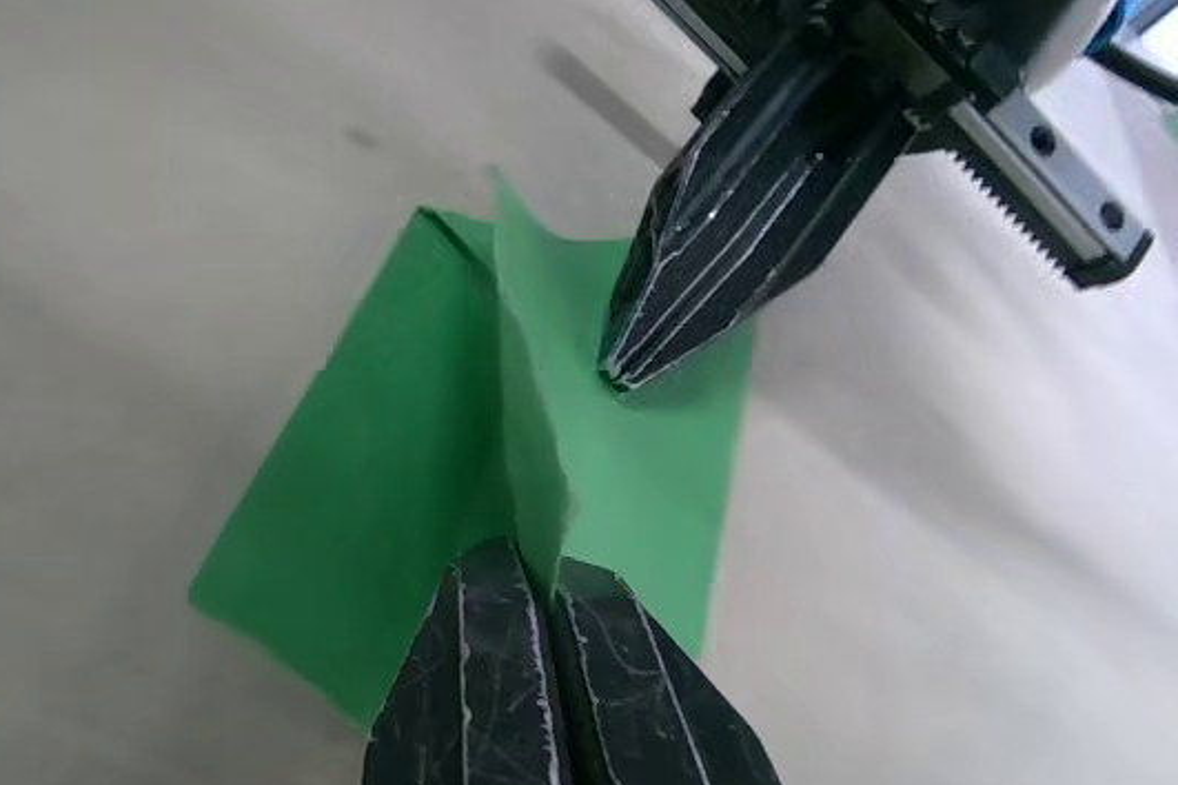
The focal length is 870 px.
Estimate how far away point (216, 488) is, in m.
0.10
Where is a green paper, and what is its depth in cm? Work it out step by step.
Location: (455, 422)
Edge pixels: (315, 377), (705, 611)
Size in pixels = √((705 − 315)² + (611 − 377)²) = 455 px
Physical size ≈ 6.8 cm
Depth = focal length × physical size / size in pixels = 870 × 6.8 / 455 = 13.0 cm
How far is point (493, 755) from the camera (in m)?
0.06
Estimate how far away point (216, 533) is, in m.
0.10
